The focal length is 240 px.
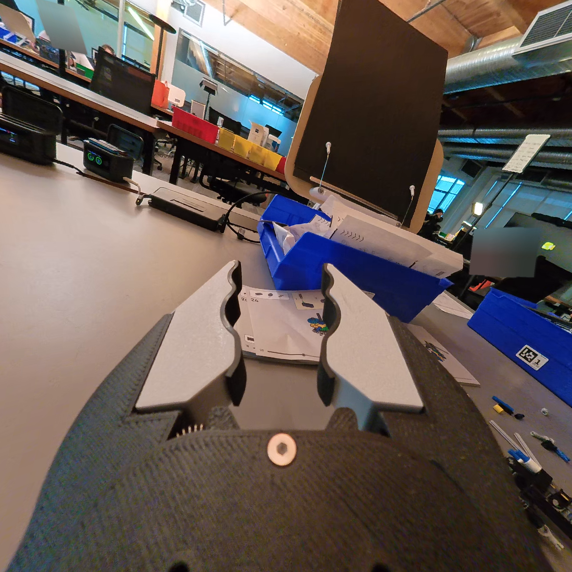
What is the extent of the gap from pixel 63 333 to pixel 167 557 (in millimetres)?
196

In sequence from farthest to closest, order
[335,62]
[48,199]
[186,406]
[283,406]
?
[335,62] > [48,199] > [283,406] > [186,406]

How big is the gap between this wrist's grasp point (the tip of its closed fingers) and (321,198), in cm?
36.0

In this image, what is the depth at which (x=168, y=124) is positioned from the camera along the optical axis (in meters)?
1.438

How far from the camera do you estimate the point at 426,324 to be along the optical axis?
1.588 feet

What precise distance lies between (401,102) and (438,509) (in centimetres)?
67.7

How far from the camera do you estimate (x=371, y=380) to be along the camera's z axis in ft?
0.225

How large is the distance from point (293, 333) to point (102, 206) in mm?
350

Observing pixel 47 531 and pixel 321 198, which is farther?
pixel 321 198

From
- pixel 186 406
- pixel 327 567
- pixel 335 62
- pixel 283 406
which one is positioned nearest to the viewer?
pixel 327 567

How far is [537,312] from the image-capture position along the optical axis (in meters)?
0.508

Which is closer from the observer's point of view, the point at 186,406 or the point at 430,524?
the point at 430,524

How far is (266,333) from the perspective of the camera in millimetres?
253

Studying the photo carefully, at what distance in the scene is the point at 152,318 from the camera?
21.7 cm

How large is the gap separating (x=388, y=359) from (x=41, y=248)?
1.058 feet

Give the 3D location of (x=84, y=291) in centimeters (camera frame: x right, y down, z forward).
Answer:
(-17.8, 0.5, 21.3)

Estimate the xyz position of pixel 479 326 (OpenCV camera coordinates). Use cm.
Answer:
(45.4, 9.4, 56.3)

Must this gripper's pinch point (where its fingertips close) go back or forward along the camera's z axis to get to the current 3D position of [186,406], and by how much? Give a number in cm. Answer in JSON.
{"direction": "back", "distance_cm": 9.1}

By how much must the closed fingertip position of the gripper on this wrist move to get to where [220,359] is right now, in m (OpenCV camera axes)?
(-0.020, 0.037, -0.078)

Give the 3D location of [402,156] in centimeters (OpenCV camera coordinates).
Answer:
(25.0, -27.8, 51.4)

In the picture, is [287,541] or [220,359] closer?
[287,541]

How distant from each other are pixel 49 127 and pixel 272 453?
2.043 ft

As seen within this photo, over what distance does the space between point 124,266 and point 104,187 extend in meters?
0.268

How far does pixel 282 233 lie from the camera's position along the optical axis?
1.147ft

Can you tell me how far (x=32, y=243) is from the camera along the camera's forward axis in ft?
0.778

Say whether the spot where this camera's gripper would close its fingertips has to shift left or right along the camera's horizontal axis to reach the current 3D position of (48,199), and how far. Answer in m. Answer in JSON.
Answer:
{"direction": "left", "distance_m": 0.315}

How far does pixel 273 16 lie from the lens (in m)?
4.852
